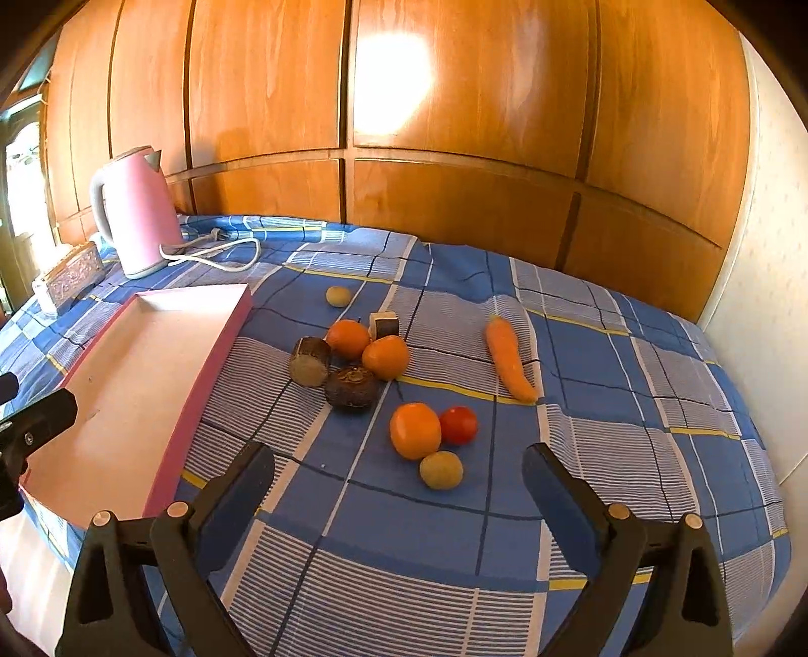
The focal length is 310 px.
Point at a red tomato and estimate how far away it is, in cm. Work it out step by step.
Position in the image: (458, 423)
Edges: (456, 407), (461, 444)
Apparent size = sqrt((461 - 456)^2 + (444 - 407)^2) = 37 px
Physical size ≈ 2.7 cm
Depth = focal length * physical size / apparent size = 310 * 2.7 / 37 = 22.6 cm
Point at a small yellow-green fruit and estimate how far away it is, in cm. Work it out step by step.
Position in the image: (442, 468)
Edges: (422, 479), (461, 462)
Apparent size = sqrt((461 - 422)^2 + (479 - 462)^2) = 43 px
Physical size ≈ 2.7 cm
Depth = focal length * physical size / apparent size = 310 * 2.7 / 43 = 19.5 cm
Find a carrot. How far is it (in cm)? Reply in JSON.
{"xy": [500, 336], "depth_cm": 29.4}
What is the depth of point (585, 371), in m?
0.29
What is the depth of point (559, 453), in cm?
20.7
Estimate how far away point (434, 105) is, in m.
0.37
